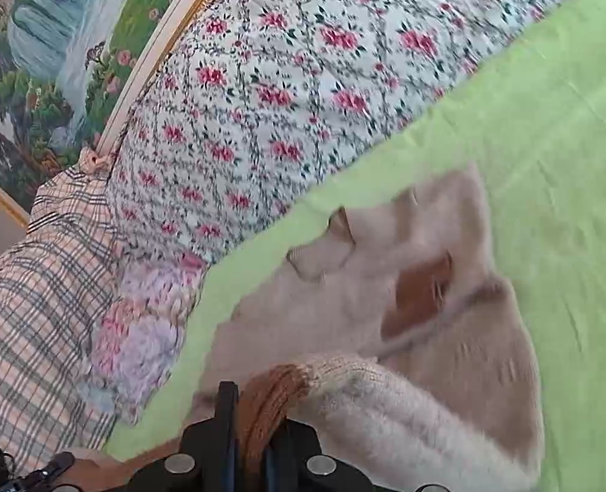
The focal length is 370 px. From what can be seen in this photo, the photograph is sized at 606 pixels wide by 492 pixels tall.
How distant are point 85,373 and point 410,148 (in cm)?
84.2

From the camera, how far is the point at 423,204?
39.7 centimetres

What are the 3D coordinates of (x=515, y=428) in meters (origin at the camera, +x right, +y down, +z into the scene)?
(0.120, 0.092, 0.161)

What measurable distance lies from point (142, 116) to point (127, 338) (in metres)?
0.51

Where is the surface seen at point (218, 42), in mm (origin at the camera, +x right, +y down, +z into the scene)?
(-127, -348, 550)

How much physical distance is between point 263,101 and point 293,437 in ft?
1.85

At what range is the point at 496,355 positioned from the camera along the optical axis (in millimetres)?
210

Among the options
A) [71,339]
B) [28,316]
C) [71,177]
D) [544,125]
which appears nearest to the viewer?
[544,125]

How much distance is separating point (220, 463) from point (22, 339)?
840 mm

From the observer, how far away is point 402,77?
0.49m

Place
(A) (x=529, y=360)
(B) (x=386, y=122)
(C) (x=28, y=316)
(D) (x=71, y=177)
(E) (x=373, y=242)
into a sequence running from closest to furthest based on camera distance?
(A) (x=529, y=360) < (E) (x=373, y=242) < (B) (x=386, y=122) < (C) (x=28, y=316) < (D) (x=71, y=177)

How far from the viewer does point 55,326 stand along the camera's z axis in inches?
28.54

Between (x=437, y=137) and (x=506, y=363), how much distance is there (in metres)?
0.34

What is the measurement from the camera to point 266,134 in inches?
23.84

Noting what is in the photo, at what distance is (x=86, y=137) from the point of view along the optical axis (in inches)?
39.91

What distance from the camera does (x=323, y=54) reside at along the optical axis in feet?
1.67

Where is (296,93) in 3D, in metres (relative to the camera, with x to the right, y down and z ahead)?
(-0.004, -0.241, 0.552)

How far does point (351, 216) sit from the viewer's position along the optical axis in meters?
0.48

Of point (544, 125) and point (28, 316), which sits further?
point (28, 316)

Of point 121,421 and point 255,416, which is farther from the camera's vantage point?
point 121,421

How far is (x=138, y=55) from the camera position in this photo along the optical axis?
79.6 cm

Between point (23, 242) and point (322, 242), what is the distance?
32.66 inches
